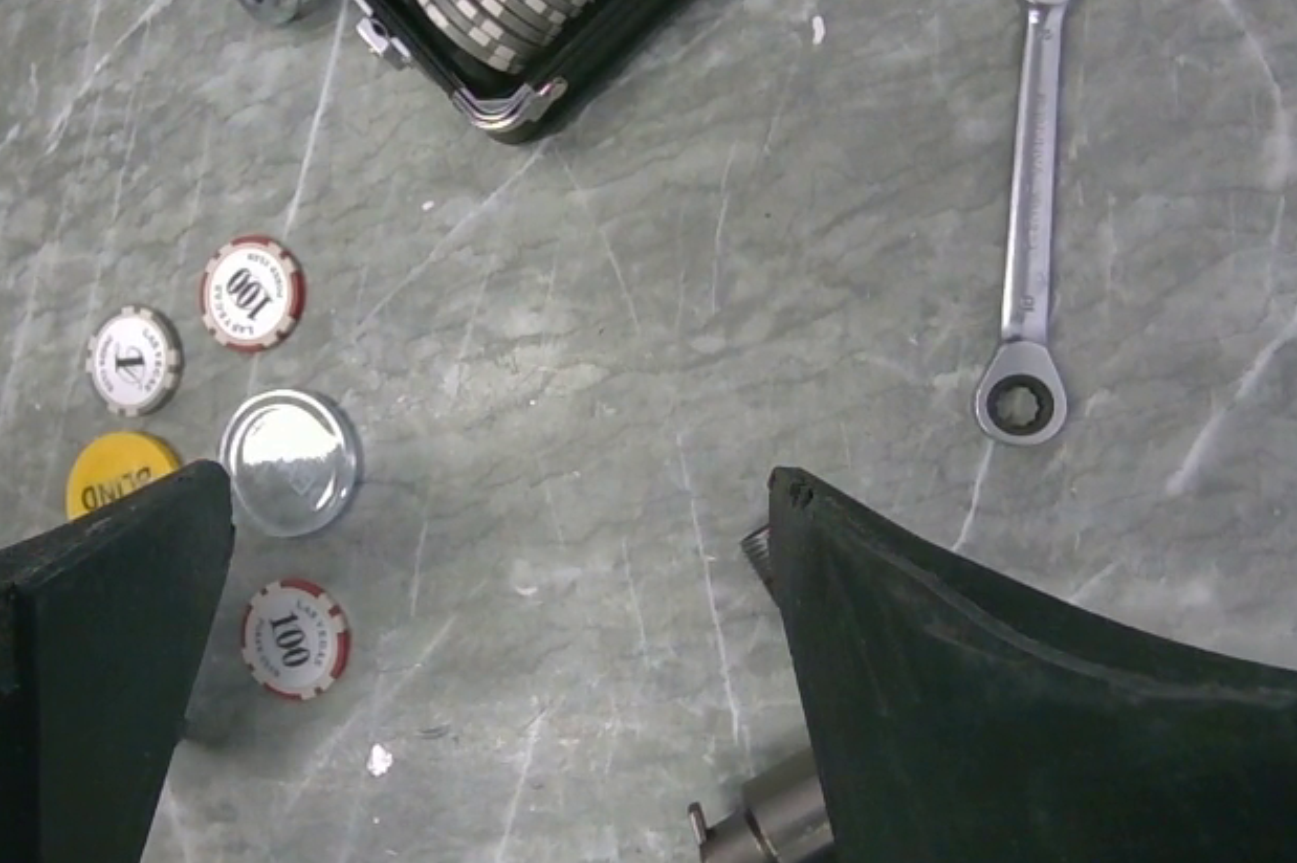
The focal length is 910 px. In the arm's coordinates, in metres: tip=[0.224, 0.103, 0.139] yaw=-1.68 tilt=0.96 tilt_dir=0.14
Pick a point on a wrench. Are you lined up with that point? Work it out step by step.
Wrench: at (1021, 403)
Where the gripper would land, going straight down: (657, 450)
Error right in the image: about 0.099 m
Error up in the image: about 0.014 m
Image right, in the arm's axes = (cos(yaw), sin(yaw)) = (cos(-1.68), sin(-1.68)) = (-0.109, -0.994)
Image up, in the arm's axes = (-sin(yaw), cos(yaw)) = (0.994, -0.109)
Move = error right * image right + error up * image up = 0.099 * (-0.109, -0.994) + 0.014 * (0.994, -0.109) = (0.003, -0.100) m
Target = tip + move = (0.224, 0.103) + (0.003, -0.100) = (0.227, 0.003) m
Distance to move = sqrt(0.003^2 + (-0.100)^2) = 0.100 m
Lined up (within 0.02 m)? 0.100 >= 0.02, so no
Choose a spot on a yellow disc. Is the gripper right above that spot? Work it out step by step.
Yellow disc: at (126, 457)
Where the gripper would land, going straight down: (657, 450)
Error right in the image: about -0.189 m
Error up in the image: about -0.006 m
Image right, in the arm's axes = (cos(yaw), sin(yaw)) = (cos(-1.68), sin(-1.68)) = (-0.109, -0.994)
Image up, in the arm's axes = (-sin(yaw), cos(yaw)) = (0.994, -0.109)
Move = error right * image right + error up * image up = -0.189 * (-0.109, -0.994) + (-0.006) * (0.994, -0.109) = (0.015, 0.189) m
Target = tip + move = (0.224, 0.103) + (0.015, 0.189) = (0.239, 0.292) m
Distance to move = sqrt(0.015^2 + 0.189^2) = 0.190 m
Lined up (within 0.02 m)? 0.190 >= 0.02, so no
